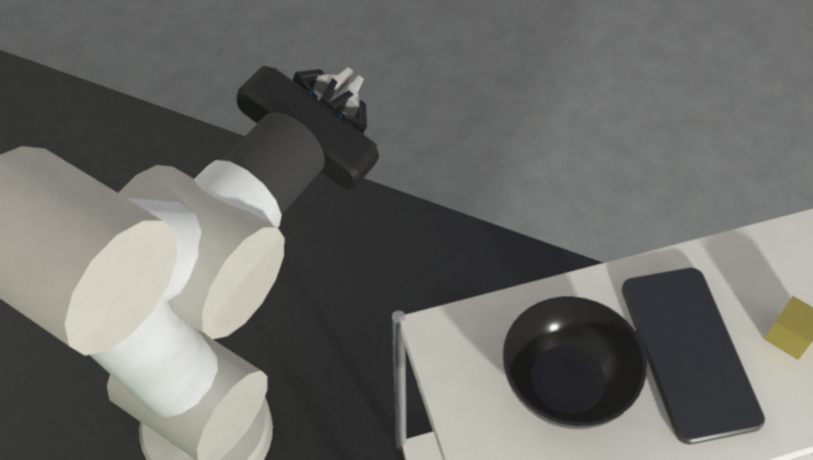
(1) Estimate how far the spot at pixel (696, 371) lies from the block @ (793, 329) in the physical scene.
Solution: Roughly 0.081 m in a straight line.
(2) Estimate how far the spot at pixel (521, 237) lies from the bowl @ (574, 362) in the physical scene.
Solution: Roughly 0.427 m in a straight line.
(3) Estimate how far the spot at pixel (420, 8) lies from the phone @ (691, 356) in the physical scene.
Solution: Roughly 2.091 m in a straight line.
